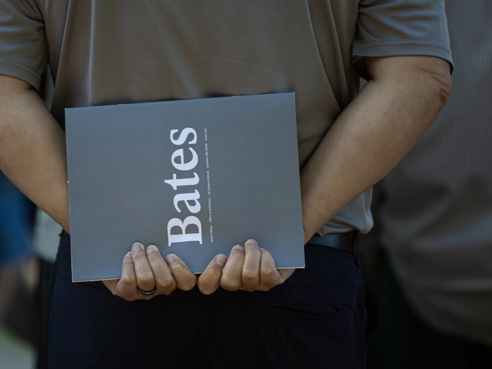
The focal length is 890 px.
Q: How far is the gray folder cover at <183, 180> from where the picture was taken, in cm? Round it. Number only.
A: 116
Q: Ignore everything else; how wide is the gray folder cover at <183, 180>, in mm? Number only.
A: 224
